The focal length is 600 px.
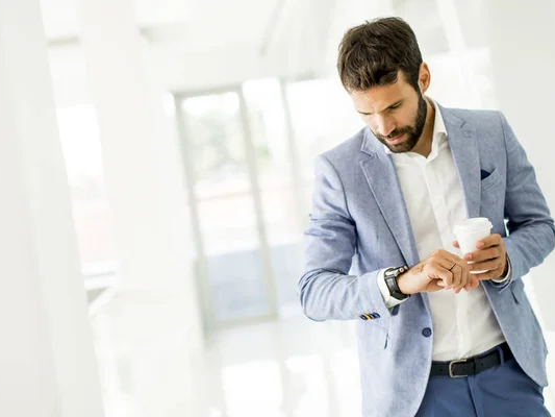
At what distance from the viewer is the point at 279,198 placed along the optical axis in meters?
7.75

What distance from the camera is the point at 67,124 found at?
298 inches

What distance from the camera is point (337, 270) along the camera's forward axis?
1.46 m

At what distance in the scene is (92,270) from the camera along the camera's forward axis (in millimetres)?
7844

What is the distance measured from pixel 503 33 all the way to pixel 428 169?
1173mm

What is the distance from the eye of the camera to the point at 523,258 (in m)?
1.43

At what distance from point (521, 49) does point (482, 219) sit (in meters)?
1.38

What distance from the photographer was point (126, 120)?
4.62m

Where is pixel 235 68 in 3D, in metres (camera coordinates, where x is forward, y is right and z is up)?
(7.51, -0.52, 1.75)

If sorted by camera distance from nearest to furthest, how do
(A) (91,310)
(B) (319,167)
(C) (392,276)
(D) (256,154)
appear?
1. (C) (392,276)
2. (B) (319,167)
3. (A) (91,310)
4. (D) (256,154)

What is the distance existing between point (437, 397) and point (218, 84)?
655 centimetres

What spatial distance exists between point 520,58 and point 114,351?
9.52 feet

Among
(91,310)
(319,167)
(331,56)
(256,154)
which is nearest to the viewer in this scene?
(319,167)

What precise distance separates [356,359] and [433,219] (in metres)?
3.66

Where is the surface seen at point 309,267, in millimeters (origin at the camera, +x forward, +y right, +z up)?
(1481, 79, -144)

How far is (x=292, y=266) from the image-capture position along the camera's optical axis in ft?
26.0

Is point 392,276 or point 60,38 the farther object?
point 60,38

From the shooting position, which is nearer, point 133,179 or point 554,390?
point 554,390

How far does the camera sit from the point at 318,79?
16.4 feet

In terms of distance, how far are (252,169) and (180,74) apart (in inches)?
58.0

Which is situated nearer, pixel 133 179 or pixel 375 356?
pixel 375 356

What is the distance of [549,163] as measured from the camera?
7.80 ft

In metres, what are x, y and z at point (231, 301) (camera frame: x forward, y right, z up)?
(7.98, -0.61, -1.24)
